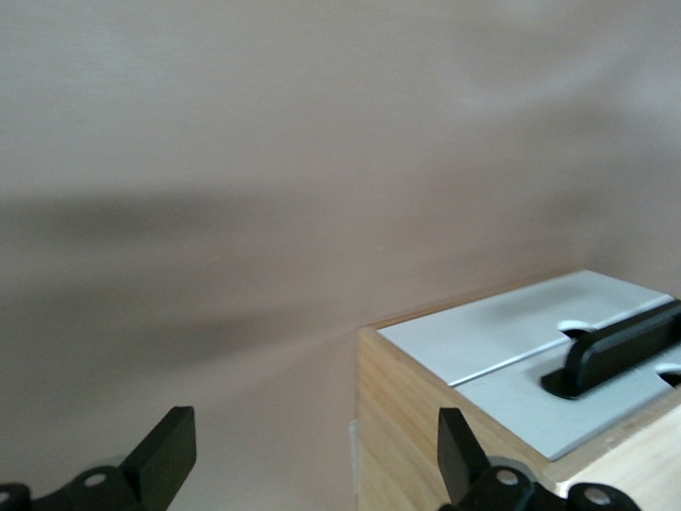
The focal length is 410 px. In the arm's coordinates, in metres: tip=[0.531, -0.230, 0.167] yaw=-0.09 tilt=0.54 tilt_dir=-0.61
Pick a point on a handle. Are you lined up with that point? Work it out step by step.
Handle: at (617, 351)
Spot straight below the gripper: (221, 273)
Gap right in the image ≈ 0.239 m
Gap up in the image ≈ -0.051 m
Image right, in the arm's axes = (cos(yaw), sin(yaw)) = (cos(-0.09), sin(-0.09)) = (0.996, -0.090)
Image up, in the arm's axes = (-sin(yaw), cos(yaw)) = (0.090, 0.996)
Move = gap right × image right + gap up × image up = 0.239 × (0.996, -0.090) + (-0.051) × (0.090, 0.996) = (0.233, -0.072) m
New position = tip + move = (0.531, -0.230) + (0.233, -0.072) = (0.764, -0.302) m
Length of the move = √(0.233² + (-0.072)²) = 0.244 m
Lined up (within 0.02 m)? 0.244 ≥ 0.02, so no
